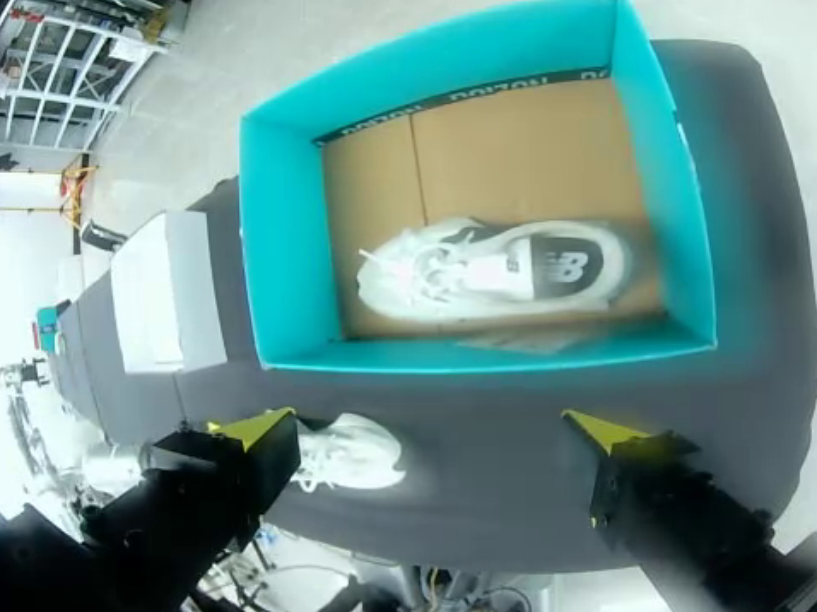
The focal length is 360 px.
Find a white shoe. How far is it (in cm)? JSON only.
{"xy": [457, 269], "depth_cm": 32.7}
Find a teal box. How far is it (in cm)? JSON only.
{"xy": [590, 29], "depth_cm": 24.6}
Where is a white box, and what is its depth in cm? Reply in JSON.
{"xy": [180, 282], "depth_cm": 52.9}
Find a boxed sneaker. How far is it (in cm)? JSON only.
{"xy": [525, 111], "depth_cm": 36.9}
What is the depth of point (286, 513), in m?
0.579
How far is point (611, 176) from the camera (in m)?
0.341
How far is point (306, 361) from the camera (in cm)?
33.6
